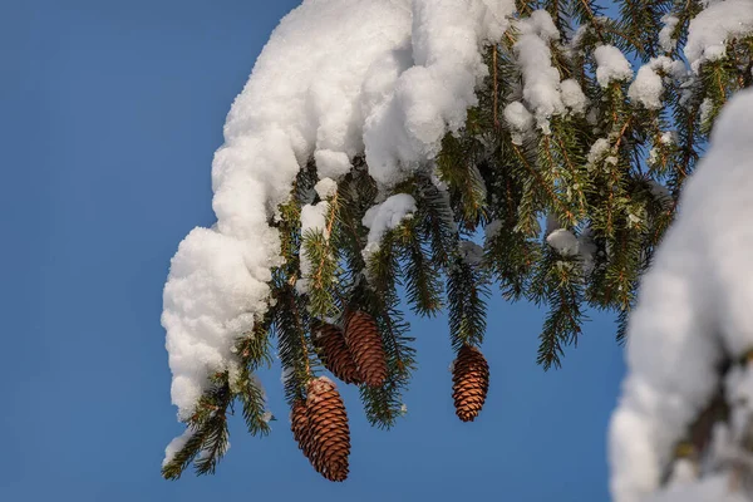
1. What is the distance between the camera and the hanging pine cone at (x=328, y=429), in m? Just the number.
1.19
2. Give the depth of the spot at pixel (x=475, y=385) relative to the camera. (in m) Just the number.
1.29
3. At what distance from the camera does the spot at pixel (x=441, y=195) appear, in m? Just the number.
1.27
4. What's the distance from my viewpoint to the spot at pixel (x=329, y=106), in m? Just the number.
1.25
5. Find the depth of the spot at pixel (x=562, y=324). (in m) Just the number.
1.36
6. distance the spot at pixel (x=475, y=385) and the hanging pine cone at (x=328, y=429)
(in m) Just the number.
0.21
